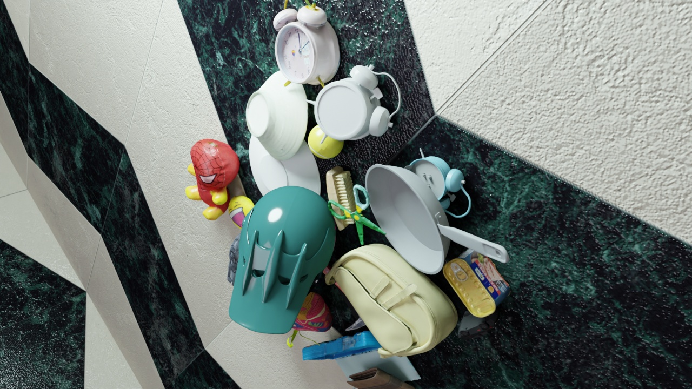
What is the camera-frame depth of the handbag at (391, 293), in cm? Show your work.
Edge pixels: (355, 248), (431, 349)
Actual size across the view ≈ 22.9 cm
Apparent size = √((431 − 355)² + (349 − 248)²) = 126 px
Focal length ≈ 500 px
Depth = focal length × actual size / apparent size = 500 × 22.9 / 126 = 90.9 cm
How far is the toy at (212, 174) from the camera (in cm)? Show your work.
Edge pixels: (226, 143), (207, 219)
Actual size across the view ≈ 18.9 cm
Apparent size = √((226 − 207)² + (219 − 143)²) = 78 px
Depth = focal length × actual size / apparent size = 500 × 18.9 / 78 = 121.2 cm
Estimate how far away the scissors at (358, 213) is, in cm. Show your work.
Edge pixels: (357, 184), (381, 233)
Actual size across the view ≈ 9.7 cm
Apparent size = √((381 − 357)² + (233 − 184)²) = 55 px
Depth = focal length × actual size / apparent size = 500 × 9.7 / 55 = 88.2 cm
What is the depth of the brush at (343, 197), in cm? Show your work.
Edge pixels: (335, 166), (344, 228)
Actual size across the view ≈ 11.9 cm
Apparent size = √((344 − 335)² + (228 − 166)²) = 63 px
Depth = focal length × actual size / apparent size = 500 × 11.9 / 63 = 94.4 cm
